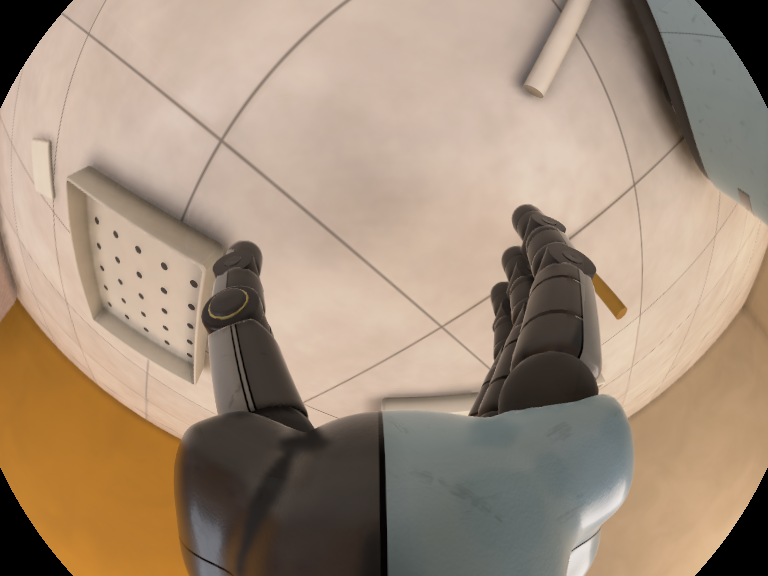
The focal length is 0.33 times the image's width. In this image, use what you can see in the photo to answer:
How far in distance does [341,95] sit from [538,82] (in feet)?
0.586

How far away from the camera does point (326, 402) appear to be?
1.630 feet

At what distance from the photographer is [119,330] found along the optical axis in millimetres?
325

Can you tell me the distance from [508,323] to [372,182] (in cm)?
17.5

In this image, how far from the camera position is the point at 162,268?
0.273 meters

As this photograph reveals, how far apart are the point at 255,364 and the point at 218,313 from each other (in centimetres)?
3.2

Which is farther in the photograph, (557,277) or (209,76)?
(209,76)

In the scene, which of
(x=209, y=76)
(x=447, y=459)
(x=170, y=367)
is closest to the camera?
(x=447, y=459)

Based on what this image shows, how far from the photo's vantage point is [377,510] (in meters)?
0.020

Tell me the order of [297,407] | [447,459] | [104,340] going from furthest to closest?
[104,340], [297,407], [447,459]

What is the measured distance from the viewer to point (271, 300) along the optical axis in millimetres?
320

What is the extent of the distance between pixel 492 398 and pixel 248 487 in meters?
0.074

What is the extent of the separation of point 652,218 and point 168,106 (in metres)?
0.673

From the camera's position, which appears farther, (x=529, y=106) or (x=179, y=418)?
(x=179, y=418)

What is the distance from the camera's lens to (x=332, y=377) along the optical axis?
433mm

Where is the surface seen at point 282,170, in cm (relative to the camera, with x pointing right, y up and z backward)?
(-9.9, 11.5, -21.8)

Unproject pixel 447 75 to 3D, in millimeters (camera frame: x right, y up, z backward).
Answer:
(56, 188, -166)

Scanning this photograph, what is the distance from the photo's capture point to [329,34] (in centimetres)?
13.9

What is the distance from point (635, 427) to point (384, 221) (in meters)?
2.399

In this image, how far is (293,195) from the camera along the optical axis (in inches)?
9.27

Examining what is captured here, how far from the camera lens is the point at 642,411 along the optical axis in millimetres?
1083

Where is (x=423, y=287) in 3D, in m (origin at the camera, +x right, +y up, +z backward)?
(0.049, 0.001, -0.311)
